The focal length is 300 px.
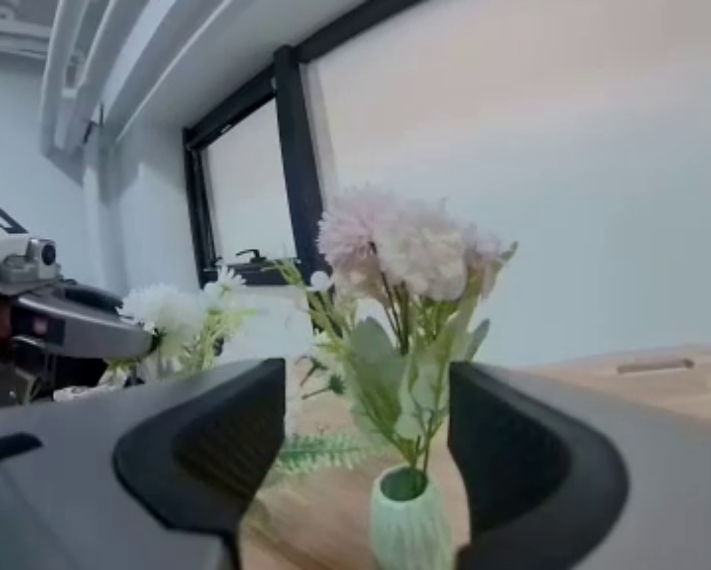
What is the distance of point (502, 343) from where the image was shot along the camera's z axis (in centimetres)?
84.9

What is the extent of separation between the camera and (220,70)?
100.5cm

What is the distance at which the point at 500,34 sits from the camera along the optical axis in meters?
0.596

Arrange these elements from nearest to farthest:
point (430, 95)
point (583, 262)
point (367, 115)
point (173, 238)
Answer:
point (583, 262)
point (430, 95)
point (367, 115)
point (173, 238)

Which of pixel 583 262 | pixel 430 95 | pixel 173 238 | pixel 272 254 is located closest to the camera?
pixel 583 262

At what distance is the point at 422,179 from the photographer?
2.821 ft

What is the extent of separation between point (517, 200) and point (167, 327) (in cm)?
81.0

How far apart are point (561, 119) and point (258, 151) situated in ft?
3.829

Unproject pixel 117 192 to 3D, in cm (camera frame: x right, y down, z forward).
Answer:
(-177.2, -60.5, 179.9)

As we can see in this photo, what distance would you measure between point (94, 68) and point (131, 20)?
16.58 inches

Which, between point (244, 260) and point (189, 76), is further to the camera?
point (244, 260)

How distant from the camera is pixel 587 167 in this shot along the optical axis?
23.32 inches

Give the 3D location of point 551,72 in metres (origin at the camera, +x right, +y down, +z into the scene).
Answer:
(0.518, -0.525, 0.562)

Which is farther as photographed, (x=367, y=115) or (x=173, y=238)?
(x=173, y=238)

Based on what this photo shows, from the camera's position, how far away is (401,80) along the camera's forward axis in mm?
802

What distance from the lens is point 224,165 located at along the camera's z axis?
139.8 centimetres

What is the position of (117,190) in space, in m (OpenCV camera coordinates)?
(-1.770, -0.618, 1.794)

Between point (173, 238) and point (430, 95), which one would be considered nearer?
point (430, 95)

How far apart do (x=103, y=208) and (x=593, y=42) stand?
2.696 meters

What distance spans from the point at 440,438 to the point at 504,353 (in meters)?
0.571

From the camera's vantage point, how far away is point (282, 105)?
988mm

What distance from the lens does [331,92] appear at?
0.958 metres

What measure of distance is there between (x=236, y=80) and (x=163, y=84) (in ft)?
1.174
